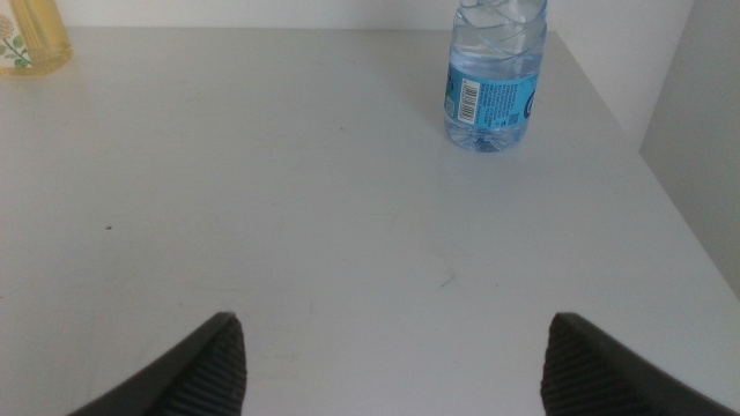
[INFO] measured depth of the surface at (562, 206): 35.1 centimeters
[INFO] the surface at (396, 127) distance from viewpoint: 42.9 centimeters
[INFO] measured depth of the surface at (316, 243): 32.2 centimeters
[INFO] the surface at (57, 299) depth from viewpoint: 28.5 centimeters
